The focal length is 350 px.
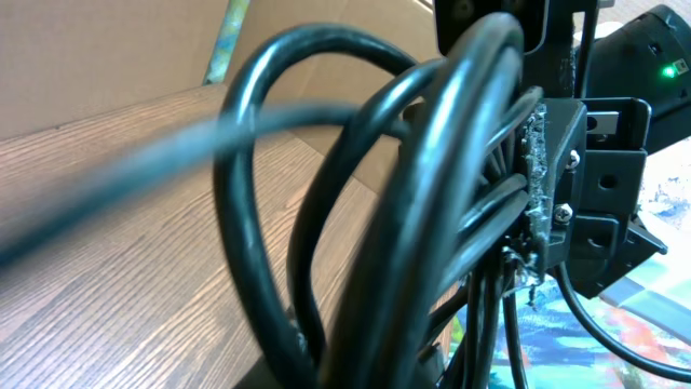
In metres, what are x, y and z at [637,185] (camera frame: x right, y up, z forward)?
(0.128, 0.004, 0.153)

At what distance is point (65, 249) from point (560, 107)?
1.872 ft

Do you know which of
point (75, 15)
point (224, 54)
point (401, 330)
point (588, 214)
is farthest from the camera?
point (224, 54)

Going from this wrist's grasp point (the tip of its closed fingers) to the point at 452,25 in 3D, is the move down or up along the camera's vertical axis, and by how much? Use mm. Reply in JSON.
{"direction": "up", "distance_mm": 106}

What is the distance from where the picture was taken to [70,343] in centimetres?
39.5

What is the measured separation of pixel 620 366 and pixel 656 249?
1004 millimetres

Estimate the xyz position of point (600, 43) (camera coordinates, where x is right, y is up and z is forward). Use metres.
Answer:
(0.144, 0.085, 0.196)

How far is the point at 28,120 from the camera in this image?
0.543 metres

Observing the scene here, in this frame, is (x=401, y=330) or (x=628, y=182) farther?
(x=628, y=182)

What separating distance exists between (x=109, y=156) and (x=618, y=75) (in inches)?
27.34

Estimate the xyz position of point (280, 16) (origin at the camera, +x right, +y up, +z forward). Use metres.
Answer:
(-0.157, 0.420, 0.824)

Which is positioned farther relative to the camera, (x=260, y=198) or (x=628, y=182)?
(x=260, y=198)

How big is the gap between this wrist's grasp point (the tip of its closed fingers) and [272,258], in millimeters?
548

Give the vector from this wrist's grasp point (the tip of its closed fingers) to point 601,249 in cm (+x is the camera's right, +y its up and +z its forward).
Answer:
(11.5, 1.0, 5.9)

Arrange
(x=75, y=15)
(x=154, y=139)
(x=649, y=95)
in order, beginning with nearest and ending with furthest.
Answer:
(x=649, y=95) → (x=75, y=15) → (x=154, y=139)

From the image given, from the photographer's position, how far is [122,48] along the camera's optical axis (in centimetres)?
61.3

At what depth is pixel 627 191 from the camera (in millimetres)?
154

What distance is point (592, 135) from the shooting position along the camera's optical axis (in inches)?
6.13

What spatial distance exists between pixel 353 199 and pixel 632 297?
25.89 inches

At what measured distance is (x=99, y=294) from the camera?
444 millimetres

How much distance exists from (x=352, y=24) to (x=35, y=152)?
2.063 feet

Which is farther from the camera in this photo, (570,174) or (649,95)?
(649,95)

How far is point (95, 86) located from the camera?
0.613 meters

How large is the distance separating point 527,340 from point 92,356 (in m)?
1.041

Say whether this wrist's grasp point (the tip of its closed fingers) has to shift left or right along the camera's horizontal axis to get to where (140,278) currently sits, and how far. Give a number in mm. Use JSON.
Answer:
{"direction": "left", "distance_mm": 285}

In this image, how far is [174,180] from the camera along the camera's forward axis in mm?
634

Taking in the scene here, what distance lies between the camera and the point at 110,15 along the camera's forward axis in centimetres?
55.6
